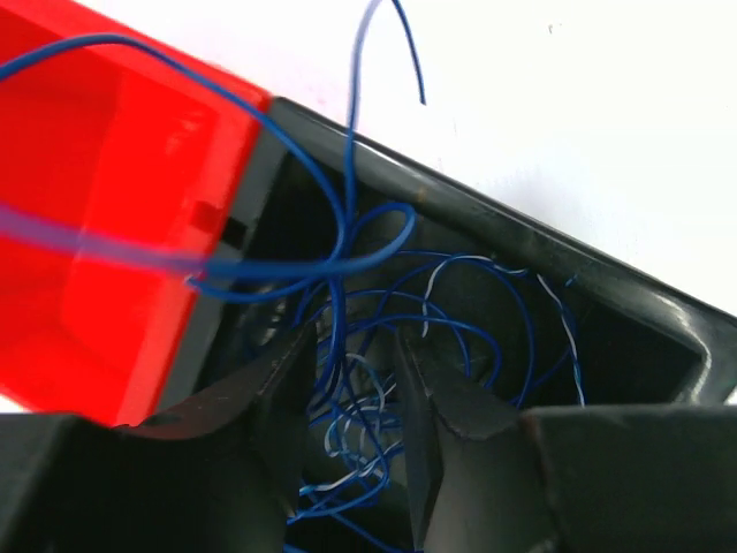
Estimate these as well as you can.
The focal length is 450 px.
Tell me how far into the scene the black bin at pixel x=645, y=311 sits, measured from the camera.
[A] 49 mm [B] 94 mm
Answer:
[B] 94 mm
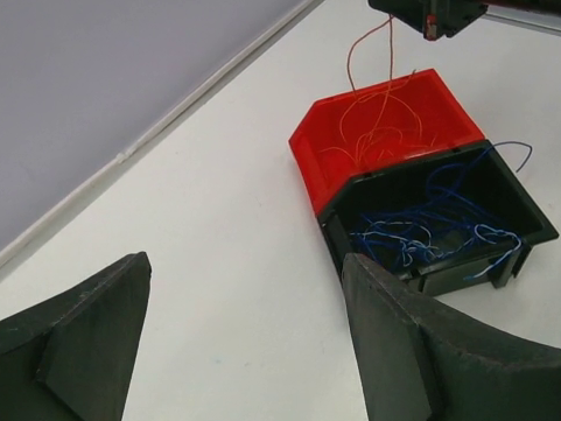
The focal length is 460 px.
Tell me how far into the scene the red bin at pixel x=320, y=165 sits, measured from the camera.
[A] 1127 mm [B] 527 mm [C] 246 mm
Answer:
[B] 527 mm
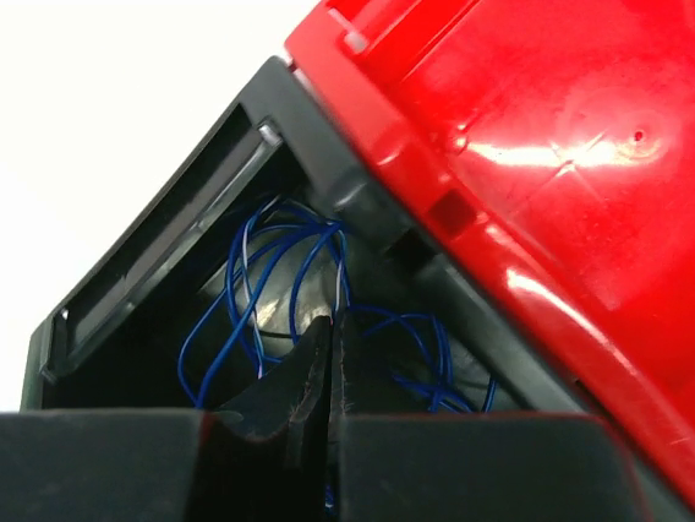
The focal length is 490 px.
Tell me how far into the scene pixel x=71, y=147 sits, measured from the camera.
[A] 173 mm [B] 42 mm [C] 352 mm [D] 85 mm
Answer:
[A] 173 mm
